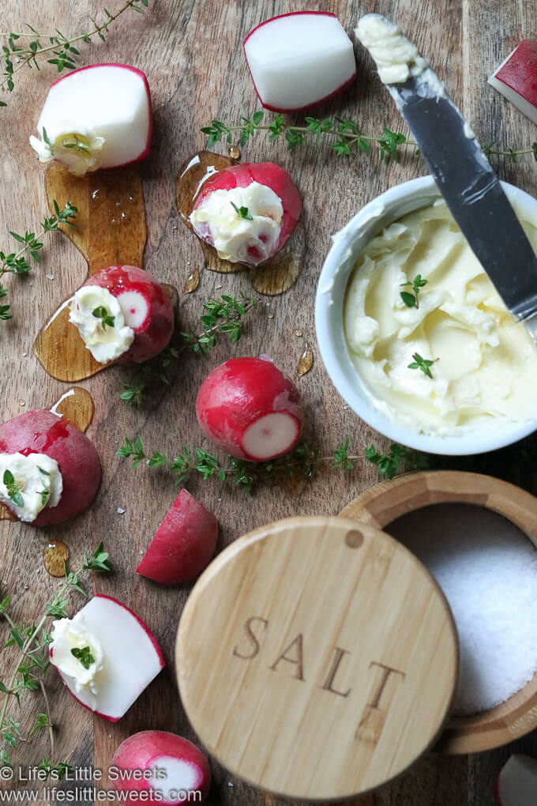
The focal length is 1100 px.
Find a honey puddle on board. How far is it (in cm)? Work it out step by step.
Pixel: (260, 275)
Edge pixels: (182, 165), (288, 288)
Size in pixels = sqrt((288 - 182)^2 + (288 - 165)^2) = 162 px
Actual size ≈ 5.6 cm
Depth = focal length * actual size / size in pixels = 1100 * 5.6 / 162 = 38.0 cm
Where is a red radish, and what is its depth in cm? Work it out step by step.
Pixel: (118, 657)
Edge pixels: (115, 721), (118, 603)
Size in pixels = sqrt((118 - 115)^2 + (721 - 603)^2) = 118 px
Actual size ≈ 4.0 cm
Depth = focal length * actual size / size in pixels = 1100 * 4.0 / 118 = 37.3 cm
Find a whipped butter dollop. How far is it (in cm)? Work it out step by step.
Pixel: (238, 225)
Edge pixels: (190, 219), (280, 225)
Size in pixels = sqrt((280 - 190)^2 + (225 - 219)^2) = 90 px
Actual size ≈ 3.0 cm
Depth = focal length * actual size / size in pixels = 1100 * 3.0 / 90 = 36.7 cm
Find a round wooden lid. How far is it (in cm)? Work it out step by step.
Pixel: (317, 657)
Edge pixels: (222, 553), (413, 761)
Size in pixels = sqrt((413 - 222)^2 + (761 - 553)^2) = 282 px
Actual size ≈ 8.0 cm
Depth = focal length * actual size / size in pixels = 1100 * 8.0 / 282 = 31.2 cm
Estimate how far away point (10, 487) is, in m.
0.363
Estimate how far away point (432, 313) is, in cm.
35.6
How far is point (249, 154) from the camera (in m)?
0.380
